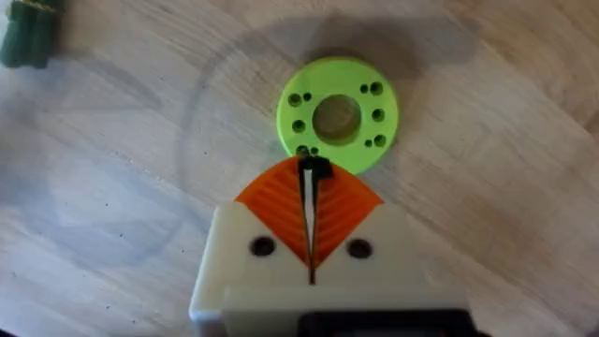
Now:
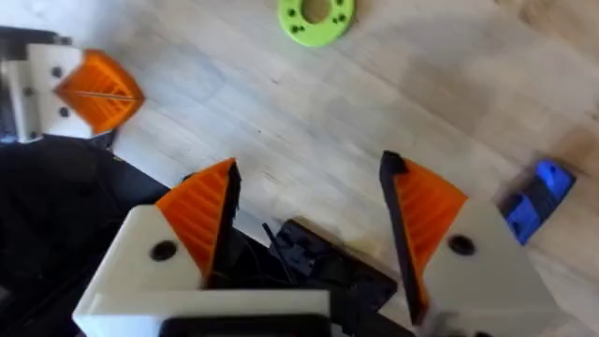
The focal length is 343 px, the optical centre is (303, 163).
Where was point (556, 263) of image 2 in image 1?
out of view
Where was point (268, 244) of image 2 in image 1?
out of view
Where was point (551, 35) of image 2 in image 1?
out of view
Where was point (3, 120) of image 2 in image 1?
out of view
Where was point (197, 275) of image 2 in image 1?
on the gripper
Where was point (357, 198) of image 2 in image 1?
out of view
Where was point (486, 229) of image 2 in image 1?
on the gripper
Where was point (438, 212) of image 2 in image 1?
on the gripper
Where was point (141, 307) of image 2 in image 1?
moved
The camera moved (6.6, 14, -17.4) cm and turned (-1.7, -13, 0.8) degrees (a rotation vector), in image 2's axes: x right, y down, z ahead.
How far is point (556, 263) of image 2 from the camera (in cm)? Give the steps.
Match in image 1: out of view, so can't triangulate
Depth: about 46.7 cm
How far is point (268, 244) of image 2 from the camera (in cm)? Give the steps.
Match in image 1: out of view, so can't triangulate
Depth: about 53.6 cm
